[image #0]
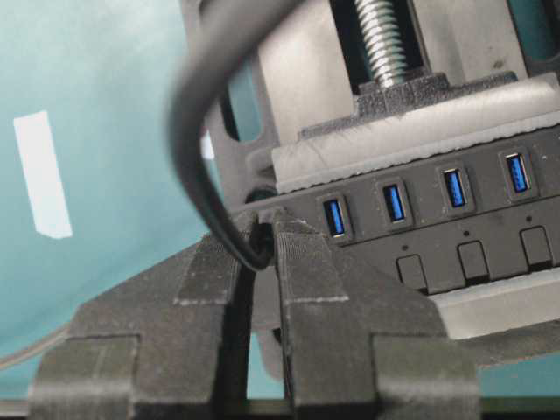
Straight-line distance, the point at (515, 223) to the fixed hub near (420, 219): thirty-one millimetres.
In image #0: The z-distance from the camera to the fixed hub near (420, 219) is one hundred ninety-five millimetres.
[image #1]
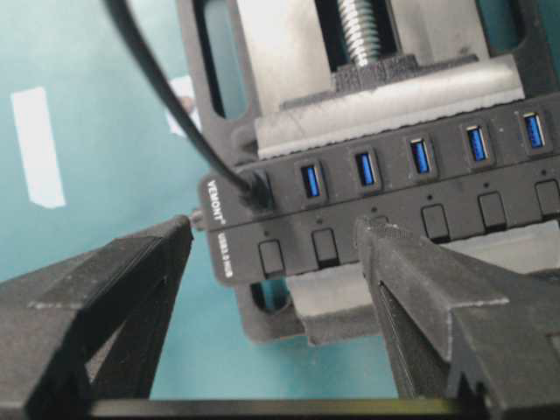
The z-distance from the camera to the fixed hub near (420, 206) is two hundred twelve millimetres.
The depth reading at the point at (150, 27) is two hundred eighty-six millimetres.
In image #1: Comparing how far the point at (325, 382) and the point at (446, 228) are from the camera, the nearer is the point at (446, 228).
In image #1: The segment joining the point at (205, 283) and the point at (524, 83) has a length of one hundred seventy-two millimetres.
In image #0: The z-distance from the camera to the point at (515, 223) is one hundred ninety-one millimetres.
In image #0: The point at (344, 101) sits two hundred twenty-five millimetres from the camera.
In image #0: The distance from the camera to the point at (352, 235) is one hundred ninety-seven millimetres.
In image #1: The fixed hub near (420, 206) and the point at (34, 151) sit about one hundred ninety-seven millimetres from each other.
